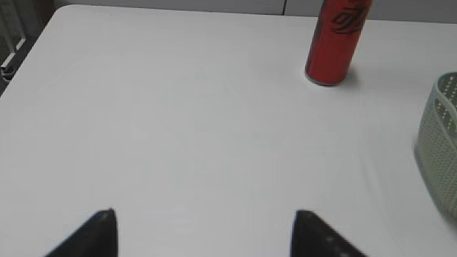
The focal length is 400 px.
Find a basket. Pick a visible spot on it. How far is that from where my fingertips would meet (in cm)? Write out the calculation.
Where the fingertips would meet: pixel (202, 238), depth ≈ 12.0 cm
Basket: pixel (437, 132), depth ≈ 39.2 cm
Forward = object depth − fingertip depth = 39.2 − 12.0 = 27.2 cm
Right of the fingertips ≈ 23.2 cm
Down from the fingertips ≈ -3.1 cm
Distance = √(forward² + right² + down²) = √(27.2² + 23.2² + (-3.1)²) = 35.9 cm
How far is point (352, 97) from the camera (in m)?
0.529
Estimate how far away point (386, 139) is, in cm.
47.5
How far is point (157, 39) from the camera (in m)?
0.611
